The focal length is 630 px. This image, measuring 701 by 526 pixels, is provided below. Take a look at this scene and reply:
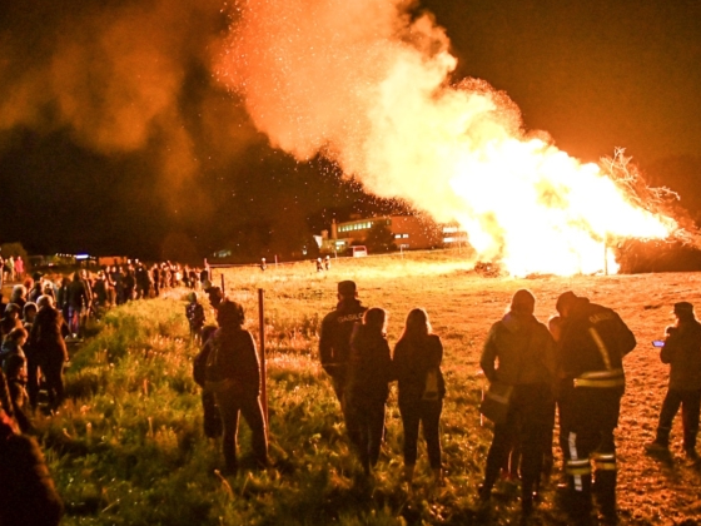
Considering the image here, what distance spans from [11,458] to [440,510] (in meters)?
3.71

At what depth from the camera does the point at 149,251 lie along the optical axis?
79.1m

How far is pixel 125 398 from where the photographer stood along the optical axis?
8687 mm

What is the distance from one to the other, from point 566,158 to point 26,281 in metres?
24.5

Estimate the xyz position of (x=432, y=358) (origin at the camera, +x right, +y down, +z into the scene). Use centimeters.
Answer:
(78, 91, 599)

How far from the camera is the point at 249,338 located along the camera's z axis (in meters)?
6.13

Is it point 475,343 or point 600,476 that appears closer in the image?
point 600,476

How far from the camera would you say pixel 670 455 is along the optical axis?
6.77 m

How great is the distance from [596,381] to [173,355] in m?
8.77

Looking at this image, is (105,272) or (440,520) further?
(105,272)

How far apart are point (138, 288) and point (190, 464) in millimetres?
18841

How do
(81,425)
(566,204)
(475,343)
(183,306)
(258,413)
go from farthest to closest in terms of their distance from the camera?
(566,204)
(183,306)
(475,343)
(81,425)
(258,413)

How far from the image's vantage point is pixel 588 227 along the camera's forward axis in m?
31.3

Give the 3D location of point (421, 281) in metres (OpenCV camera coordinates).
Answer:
(3.85, 0.99, 34.15)

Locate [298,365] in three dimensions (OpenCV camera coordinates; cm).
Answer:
(-92, 184, 1151)

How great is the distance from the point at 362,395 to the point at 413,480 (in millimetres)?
969

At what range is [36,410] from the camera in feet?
27.3

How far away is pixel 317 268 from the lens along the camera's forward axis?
44369 mm

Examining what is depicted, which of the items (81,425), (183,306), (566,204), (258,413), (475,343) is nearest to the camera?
(258,413)

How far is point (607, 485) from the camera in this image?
5111 millimetres

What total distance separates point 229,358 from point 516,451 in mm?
2924

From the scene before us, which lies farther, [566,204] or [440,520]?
[566,204]

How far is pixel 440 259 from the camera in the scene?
49684mm
